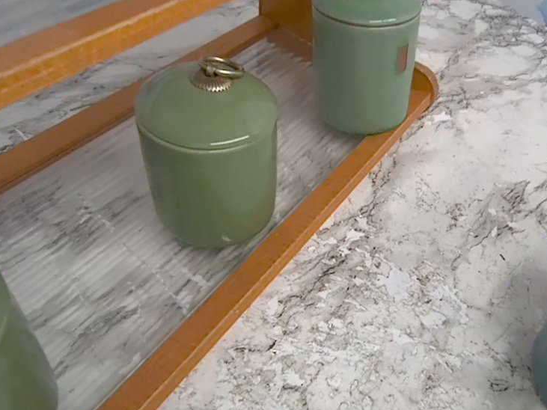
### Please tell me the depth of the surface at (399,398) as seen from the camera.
Its depth is about 27.1 cm.

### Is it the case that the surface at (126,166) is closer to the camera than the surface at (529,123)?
yes

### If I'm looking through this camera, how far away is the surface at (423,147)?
About 43.6 cm.

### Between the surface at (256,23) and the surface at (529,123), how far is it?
Estimated: 28.2 cm.

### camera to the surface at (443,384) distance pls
The depth is 27.7 cm.

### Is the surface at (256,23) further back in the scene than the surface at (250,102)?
yes

